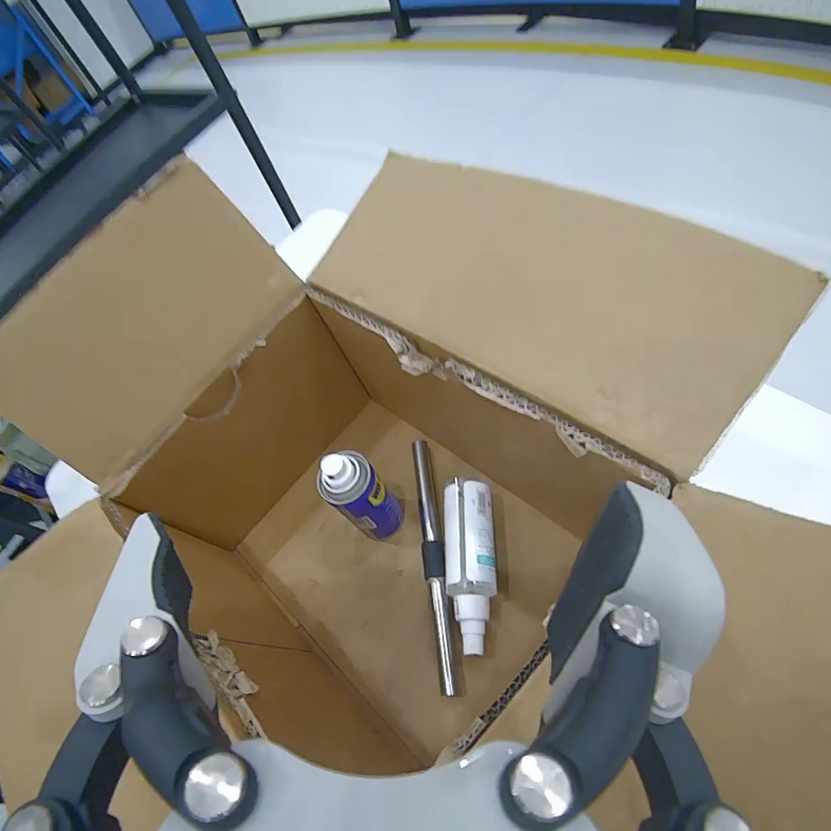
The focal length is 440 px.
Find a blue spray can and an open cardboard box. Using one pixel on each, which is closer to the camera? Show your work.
Blue spray can: pixel (362, 496), depth ≈ 32.3 cm
Open cardboard box: pixel (558, 290), depth ≈ 24.9 cm
Comparison: 24.9 < 32.3
Closer: open cardboard box
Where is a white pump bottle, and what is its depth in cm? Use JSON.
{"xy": [472, 553], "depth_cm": 33.4}
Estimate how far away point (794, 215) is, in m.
1.131
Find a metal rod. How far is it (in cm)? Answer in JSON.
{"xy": [433, 572], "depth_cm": 35.7}
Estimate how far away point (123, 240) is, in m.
0.302
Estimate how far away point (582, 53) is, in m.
1.746
